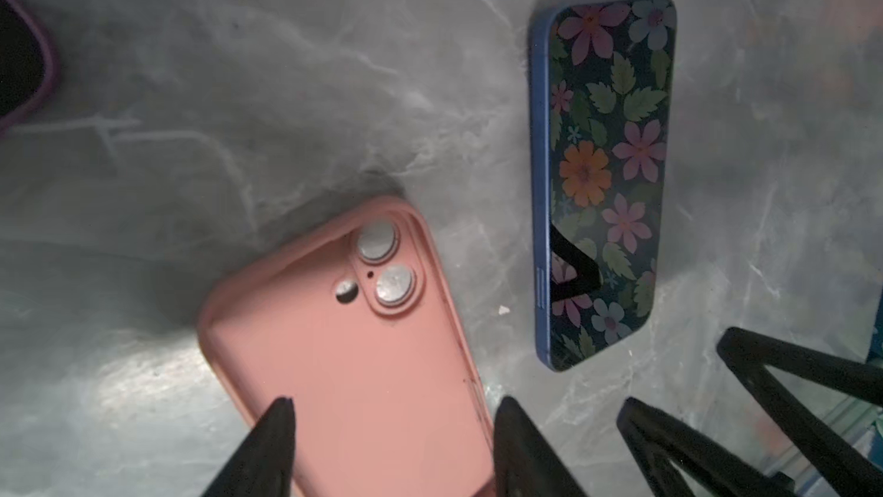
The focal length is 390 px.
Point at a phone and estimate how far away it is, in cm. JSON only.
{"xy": [602, 49], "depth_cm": 14.9}
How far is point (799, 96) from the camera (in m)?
0.239
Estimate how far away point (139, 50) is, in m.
0.096
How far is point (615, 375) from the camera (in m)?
0.212
